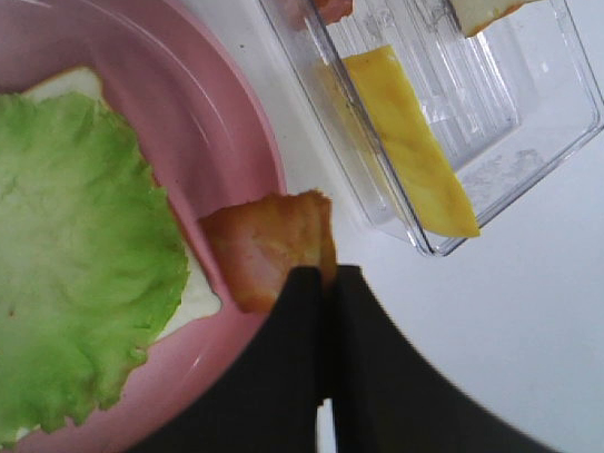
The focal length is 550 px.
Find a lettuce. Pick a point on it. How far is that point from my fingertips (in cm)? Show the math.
Where the fingertips would meet: pixel (321, 305), depth ≈ 12.1 cm
Lettuce: pixel (69, 265), depth ≈ 19.3 cm
Forward = object depth - fingertip depth = 19.3 - 12.1 = 7.2 cm
Right of the fingertips ≈ -8.8 cm
Down from the fingertips ≈ 0.5 cm
Straight-line distance = √(forward² + right² + down²) = √(7.2² + (-8.8)² + 0.5²) = 11.4 cm
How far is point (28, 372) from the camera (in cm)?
18.6
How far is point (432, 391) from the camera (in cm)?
7.2
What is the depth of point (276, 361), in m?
0.080
